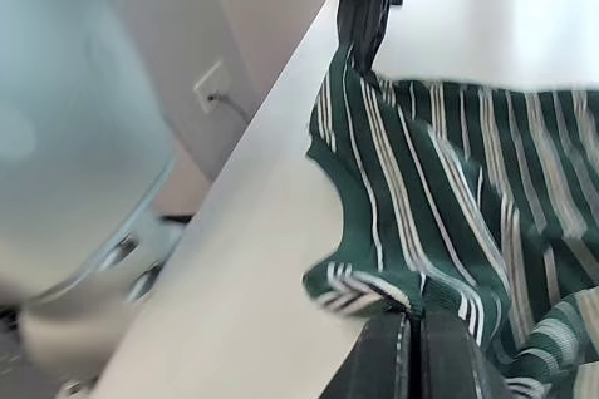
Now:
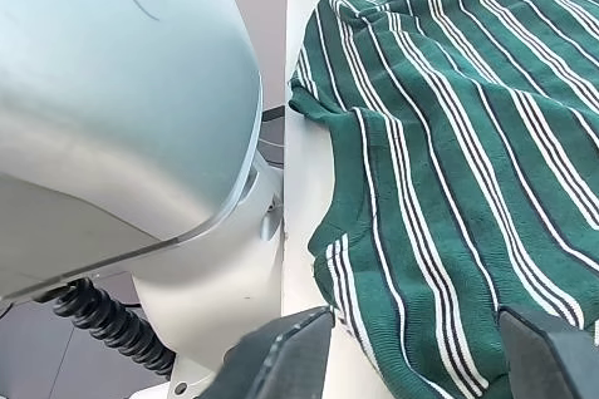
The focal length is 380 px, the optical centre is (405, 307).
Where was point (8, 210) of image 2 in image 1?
out of view
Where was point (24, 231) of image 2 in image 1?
out of view
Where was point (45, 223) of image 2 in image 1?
out of view
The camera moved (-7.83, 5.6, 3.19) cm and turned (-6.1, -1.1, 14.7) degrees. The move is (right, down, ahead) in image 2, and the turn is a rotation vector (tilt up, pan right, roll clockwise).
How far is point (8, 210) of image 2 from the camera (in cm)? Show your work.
In image 1: out of view, so can't triangulate
Estimated depth ≈ 10.2 cm
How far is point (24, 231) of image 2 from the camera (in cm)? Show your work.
In image 1: out of view, so can't triangulate
Estimated depth ≈ 11.2 cm
